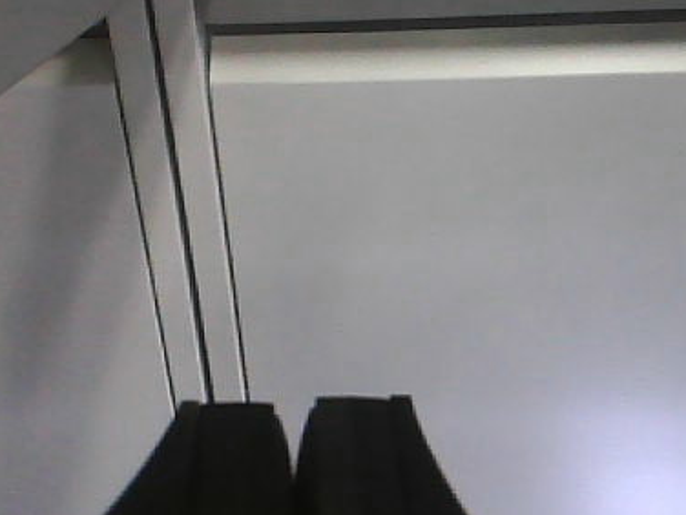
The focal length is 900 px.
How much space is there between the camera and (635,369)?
48.6 centimetres

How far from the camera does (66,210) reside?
463 mm

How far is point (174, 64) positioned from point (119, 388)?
206 millimetres

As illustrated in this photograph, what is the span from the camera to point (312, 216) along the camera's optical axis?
0.453 m

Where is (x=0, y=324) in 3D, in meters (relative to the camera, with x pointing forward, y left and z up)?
(0.506, 0.195, -0.038)

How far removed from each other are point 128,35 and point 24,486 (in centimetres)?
32.0

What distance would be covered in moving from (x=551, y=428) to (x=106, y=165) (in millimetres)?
282

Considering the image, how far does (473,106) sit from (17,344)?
11.50 inches

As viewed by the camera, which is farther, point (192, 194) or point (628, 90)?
point (192, 194)

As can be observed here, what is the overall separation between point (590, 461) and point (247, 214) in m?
0.243

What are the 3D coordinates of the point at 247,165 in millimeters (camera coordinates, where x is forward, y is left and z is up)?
(441, 47, 46)

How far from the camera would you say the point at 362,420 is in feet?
0.341

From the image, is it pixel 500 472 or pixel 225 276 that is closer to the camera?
pixel 225 276

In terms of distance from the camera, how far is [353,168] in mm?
438

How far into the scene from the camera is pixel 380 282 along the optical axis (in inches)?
18.53

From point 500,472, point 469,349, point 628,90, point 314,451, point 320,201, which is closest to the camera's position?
point 314,451

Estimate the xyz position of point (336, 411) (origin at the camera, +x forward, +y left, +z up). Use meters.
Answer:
(0.106, 0.001, -0.018)

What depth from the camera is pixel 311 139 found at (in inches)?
17.00

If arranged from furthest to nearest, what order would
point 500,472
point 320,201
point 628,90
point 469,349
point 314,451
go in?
point 500,472 > point 469,349 > point 320,201 > point 628,90 > point 314,451

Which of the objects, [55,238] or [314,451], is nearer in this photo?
[314,451]

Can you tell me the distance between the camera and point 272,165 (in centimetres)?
44.0

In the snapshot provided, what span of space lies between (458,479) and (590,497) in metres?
0.077

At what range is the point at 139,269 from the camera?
1.572 feet
